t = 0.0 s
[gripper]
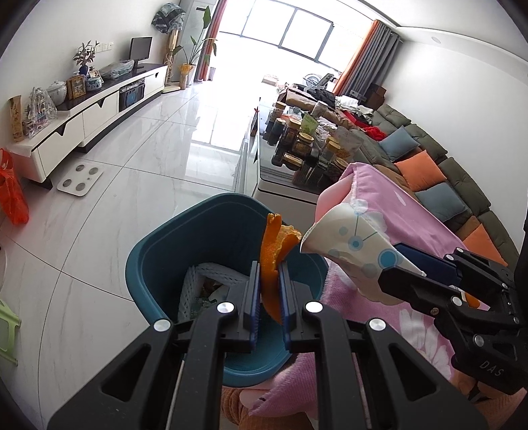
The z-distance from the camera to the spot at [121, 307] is 62.1 cm.
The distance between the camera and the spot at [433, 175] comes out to 138.0 cm.
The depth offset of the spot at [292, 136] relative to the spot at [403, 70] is -111.0 cm.
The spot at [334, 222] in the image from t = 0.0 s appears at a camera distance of 14.9 cm.
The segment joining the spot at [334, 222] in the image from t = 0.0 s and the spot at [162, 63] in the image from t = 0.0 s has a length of 311.6 cm.
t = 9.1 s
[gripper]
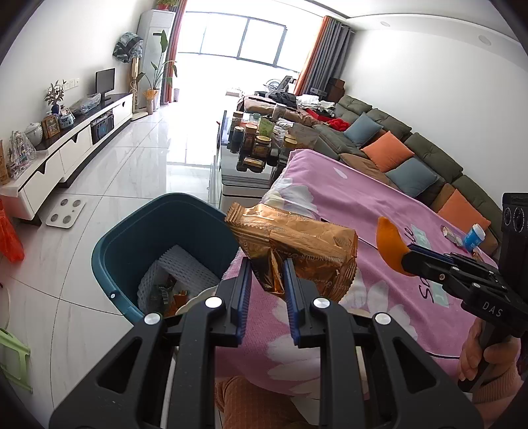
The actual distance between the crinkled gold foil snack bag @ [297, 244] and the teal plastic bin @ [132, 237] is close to 23.0 cm.
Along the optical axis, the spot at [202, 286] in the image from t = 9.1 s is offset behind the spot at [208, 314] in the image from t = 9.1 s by 24.0 cm.
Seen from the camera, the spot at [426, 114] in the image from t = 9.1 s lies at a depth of 148.2 cm.
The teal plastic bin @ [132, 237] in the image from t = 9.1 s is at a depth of 23.2 cm.
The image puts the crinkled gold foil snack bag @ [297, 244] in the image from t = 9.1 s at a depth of 12.5 cm.
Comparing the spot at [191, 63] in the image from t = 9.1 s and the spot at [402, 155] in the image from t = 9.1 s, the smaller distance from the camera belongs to the spot at [402, 155] in the image from t = 9.1 s.
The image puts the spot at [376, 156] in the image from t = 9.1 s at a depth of 173.1 cm.
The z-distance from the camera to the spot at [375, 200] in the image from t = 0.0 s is 30.1 cm.
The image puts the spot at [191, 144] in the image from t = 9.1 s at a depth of 192.6 cm.
